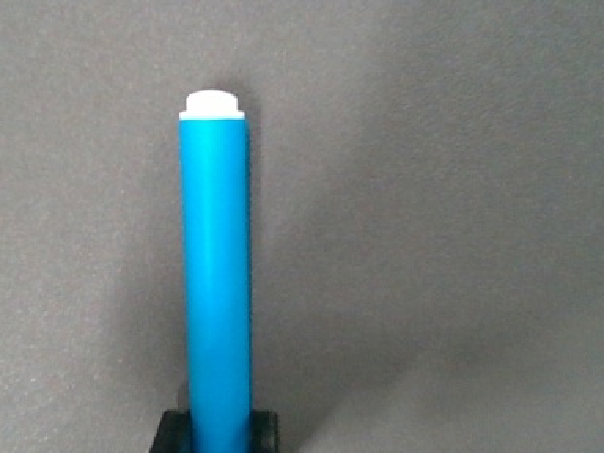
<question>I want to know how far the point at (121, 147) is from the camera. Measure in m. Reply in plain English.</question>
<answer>0.147 m or so.</answer>
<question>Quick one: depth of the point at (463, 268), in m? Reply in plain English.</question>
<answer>Looks like 0.158 m.</answer>
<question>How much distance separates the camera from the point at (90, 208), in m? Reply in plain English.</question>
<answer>I'd say 0.148 m.</answer>
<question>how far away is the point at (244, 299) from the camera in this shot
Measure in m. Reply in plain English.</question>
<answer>0.143 m from the camera.</answer>
